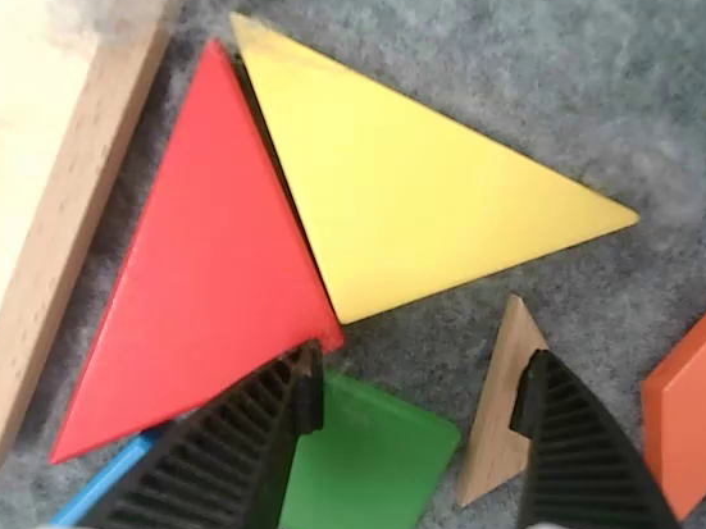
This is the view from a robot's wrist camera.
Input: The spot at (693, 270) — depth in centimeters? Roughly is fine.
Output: It's about 14 cm away.
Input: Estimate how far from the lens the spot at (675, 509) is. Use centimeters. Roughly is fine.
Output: It's 13 cm away.
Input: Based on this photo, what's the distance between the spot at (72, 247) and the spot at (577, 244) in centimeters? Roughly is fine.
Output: I'd say 11 cm.
